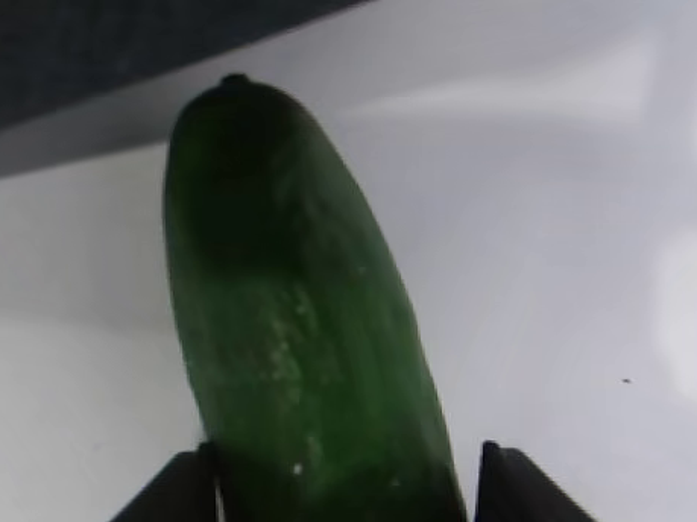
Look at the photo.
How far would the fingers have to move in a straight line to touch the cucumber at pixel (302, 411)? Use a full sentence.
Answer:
The gap from the gripper tips to the cucumber at pixel (302, 411) is around 0.9 inches.
